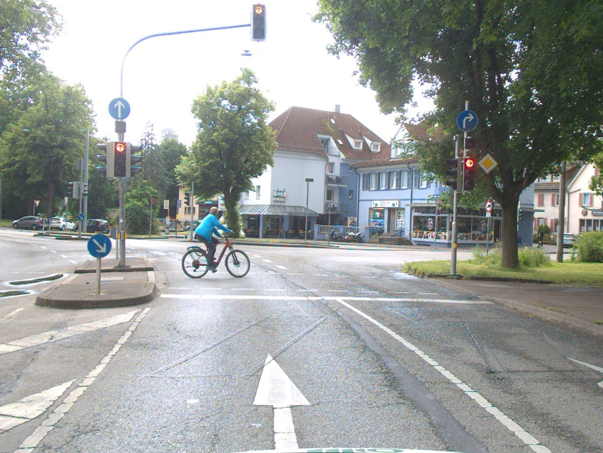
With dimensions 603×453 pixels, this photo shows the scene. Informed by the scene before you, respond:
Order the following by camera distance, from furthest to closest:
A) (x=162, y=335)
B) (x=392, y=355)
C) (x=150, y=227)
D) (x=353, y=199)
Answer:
(x=353, y=199) > (x=150, y=227) > (x=162, y=335) > (x=392, y=355)

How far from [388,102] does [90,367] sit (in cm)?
1728

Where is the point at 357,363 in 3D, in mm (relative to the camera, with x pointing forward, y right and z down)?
(6771, 621, 1455)

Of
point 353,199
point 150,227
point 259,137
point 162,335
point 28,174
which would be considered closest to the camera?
point 162,335

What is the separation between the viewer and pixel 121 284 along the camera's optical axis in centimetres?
1273

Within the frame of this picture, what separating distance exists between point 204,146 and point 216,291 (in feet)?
100

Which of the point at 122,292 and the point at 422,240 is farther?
the point at 422,240

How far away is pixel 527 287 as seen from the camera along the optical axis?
52.7ft

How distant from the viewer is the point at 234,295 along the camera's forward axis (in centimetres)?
1239

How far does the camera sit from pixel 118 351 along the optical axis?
23.4 ft

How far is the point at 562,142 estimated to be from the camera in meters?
18.4

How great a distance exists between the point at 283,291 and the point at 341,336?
4.88 meters

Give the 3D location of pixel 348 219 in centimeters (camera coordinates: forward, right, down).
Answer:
(6110, 478, -63)

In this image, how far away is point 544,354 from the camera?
7.31 metres

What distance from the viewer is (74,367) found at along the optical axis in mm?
6331

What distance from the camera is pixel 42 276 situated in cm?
1589

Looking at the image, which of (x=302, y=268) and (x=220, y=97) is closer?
(x=302, y=268)

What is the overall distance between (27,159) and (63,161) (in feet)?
15.9

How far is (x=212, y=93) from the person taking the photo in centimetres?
4279

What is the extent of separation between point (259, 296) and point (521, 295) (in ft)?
19.5

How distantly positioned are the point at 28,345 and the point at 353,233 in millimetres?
49221

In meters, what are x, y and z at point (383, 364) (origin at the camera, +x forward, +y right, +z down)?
(6.73, 0.91, 1.46)

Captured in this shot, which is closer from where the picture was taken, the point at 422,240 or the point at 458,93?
the point at 458,93
